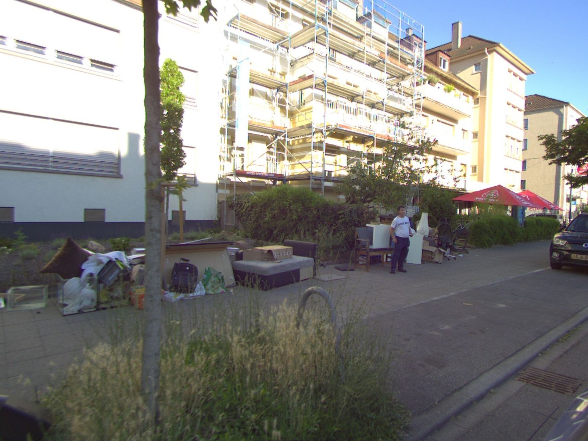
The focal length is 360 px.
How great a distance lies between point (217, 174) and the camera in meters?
15.3

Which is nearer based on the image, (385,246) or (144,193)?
(385,246)

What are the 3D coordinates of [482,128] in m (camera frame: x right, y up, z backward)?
(15.48, 7.32, -29.85)

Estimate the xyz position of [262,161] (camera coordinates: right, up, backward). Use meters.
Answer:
(-1.44, 2.60, -16.82)

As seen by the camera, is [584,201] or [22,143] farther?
[584,201]

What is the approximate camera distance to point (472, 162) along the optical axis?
99.9ft

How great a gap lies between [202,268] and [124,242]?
337cm

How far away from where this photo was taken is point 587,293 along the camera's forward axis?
23.2 feet

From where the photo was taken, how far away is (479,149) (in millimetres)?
30100

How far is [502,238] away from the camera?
1638 centimetres

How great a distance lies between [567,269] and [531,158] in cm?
4880

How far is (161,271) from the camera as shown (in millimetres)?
5648

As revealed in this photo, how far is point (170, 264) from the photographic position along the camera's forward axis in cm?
594

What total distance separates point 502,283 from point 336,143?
11.3 m

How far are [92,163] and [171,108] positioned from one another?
33.9ft

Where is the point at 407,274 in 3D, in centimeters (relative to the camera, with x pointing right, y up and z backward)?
(255, -117, -824)

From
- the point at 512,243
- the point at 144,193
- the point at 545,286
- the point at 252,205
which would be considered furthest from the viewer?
the point at 512,243

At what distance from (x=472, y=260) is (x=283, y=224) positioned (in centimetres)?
586

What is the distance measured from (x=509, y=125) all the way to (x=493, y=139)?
3.63 metres

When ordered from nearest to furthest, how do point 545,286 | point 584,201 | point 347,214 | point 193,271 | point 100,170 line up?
1. point 193,271
2. point 545,286
3. point 347,214
4. point 100,170
5. point 584,201

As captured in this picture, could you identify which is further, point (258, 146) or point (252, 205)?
point (258, 146)

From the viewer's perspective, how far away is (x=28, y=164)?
396 inches

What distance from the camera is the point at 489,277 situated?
828 centimetres
